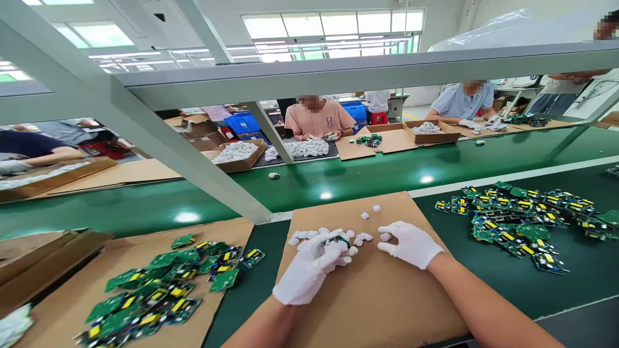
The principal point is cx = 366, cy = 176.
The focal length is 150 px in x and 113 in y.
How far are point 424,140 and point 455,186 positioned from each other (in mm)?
450

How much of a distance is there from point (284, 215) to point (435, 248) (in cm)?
43.8

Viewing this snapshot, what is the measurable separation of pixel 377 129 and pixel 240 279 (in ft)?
4.78

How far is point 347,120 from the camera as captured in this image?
124.0 cm

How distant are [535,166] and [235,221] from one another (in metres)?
2.59

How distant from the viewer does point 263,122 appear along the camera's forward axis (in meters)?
0.62

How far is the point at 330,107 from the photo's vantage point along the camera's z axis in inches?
43.81

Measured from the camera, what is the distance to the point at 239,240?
1.350 feet

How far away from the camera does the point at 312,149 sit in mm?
853

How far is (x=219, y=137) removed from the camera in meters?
3.48

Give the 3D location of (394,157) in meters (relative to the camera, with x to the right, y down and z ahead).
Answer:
(0.170, -0.152, 0.927)

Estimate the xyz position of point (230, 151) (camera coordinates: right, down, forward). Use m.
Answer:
(-0.811, -0.191, 0.891)

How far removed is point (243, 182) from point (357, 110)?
8.965ft

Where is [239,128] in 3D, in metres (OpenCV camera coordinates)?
(-2.578, -1.261, 3.031)

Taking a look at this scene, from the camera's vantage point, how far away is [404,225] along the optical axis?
1.168ft

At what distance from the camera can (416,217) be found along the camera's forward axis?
0.43 metres

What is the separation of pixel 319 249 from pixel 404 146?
2.474 ft

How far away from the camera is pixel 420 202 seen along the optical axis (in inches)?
18.91
